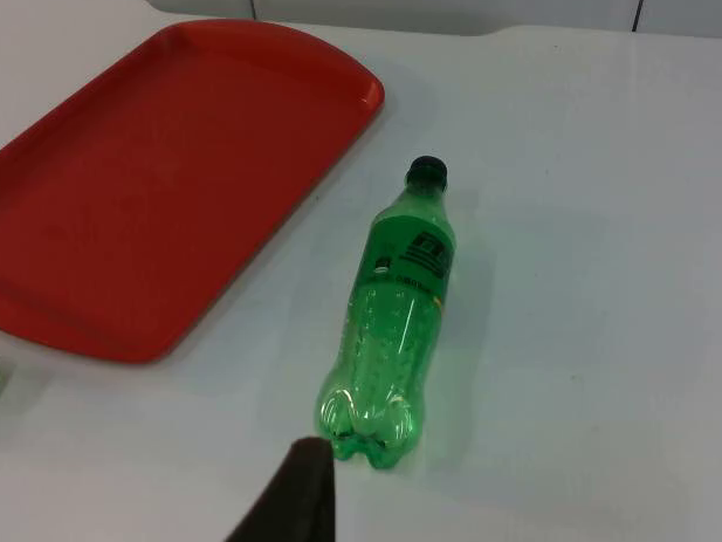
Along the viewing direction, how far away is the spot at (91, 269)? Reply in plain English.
That's 53.3 cm.

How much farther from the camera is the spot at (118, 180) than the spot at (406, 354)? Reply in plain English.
Around 17.9 cm deeper.

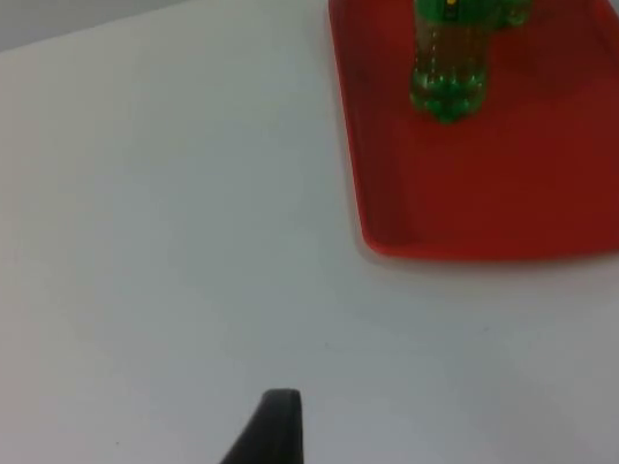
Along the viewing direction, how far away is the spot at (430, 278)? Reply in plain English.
That's 48.4 cm.

